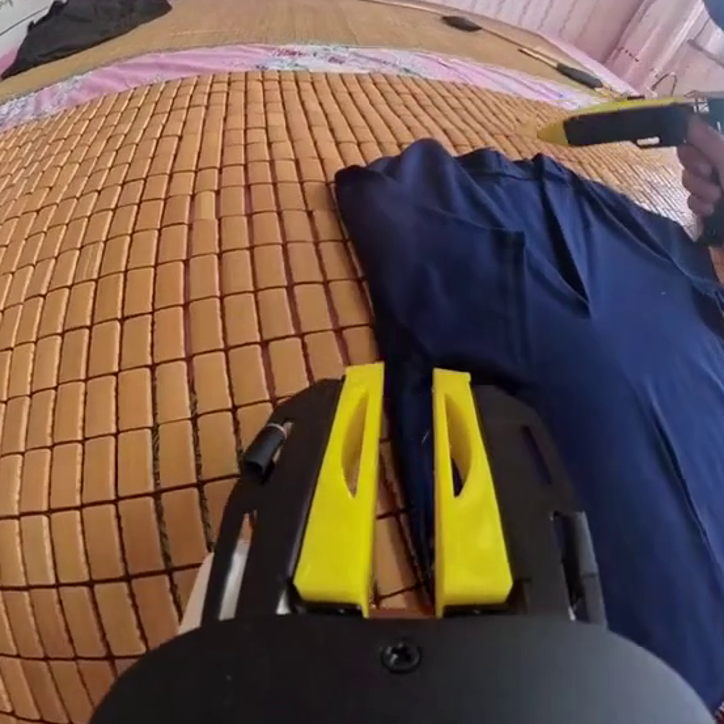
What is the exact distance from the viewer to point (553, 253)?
333 millimetres

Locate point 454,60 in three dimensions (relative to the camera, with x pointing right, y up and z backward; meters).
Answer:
(0.179, 0.665, -0.633)

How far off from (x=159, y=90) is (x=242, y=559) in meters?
0.628

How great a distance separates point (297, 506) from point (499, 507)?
43 millimetres

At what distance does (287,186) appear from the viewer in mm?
323

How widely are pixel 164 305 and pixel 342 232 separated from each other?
0.500ft

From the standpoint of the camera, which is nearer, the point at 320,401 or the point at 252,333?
the point at 320,401

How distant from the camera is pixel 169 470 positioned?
0.193 metres

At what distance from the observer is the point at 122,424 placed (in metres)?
0.202

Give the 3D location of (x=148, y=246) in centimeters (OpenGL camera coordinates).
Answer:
(-17.6, 9.2, -26.9)

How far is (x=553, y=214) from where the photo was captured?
0.363m

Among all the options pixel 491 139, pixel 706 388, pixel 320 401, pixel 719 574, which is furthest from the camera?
pixel 491 139

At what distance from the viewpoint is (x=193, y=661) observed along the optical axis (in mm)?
44

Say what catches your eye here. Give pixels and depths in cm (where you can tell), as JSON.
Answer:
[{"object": "bed", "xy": [46, 354]}, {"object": "navy shirt", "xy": [593, 377], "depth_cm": 25.7}]

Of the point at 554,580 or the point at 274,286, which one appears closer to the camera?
the point at 554,580

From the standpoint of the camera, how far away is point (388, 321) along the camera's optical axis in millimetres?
260

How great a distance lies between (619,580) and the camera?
0.591 feet

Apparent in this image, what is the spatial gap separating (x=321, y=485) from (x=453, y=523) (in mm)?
30
